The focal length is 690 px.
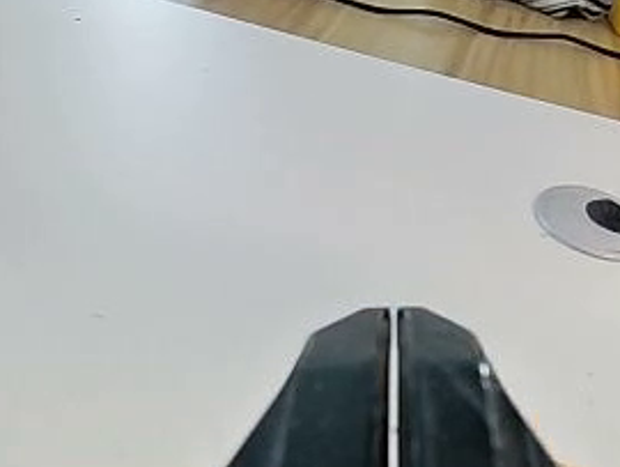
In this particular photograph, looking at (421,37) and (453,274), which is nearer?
(453,274)

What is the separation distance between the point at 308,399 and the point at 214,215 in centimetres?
22.4

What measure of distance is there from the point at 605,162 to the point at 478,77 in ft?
0.450

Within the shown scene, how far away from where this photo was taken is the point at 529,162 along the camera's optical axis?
1.195ft

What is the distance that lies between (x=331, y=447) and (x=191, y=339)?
0.577 feet

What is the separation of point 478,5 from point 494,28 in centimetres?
4.7

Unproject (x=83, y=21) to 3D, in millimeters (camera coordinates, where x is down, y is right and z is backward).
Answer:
(-120, -127, -417)

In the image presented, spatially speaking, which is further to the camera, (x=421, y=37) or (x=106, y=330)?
(x=421, y=37)

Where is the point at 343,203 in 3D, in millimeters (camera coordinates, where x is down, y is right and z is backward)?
(-13, 15, -313)

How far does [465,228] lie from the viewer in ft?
1.014

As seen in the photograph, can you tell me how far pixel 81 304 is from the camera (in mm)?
244

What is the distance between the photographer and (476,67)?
0.495 metres

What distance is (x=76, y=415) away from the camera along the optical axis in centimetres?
20.9

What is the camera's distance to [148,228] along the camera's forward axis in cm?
28.0

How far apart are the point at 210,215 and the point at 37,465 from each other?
0.407 feet

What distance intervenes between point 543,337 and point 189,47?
265 millimetres

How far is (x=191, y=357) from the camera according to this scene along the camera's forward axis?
0.232 metres

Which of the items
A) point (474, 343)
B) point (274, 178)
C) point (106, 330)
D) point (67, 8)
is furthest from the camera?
point (67, 8)

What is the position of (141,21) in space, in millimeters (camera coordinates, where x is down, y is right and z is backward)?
(-124, -98, -428)

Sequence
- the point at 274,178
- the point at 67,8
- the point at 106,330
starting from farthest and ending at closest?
the point at 67,8
the point at 274,178
the point at 106,330

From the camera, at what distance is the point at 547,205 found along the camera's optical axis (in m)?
0.333

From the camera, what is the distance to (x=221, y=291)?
10.14 inches

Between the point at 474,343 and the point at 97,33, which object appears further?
the point at 97,33
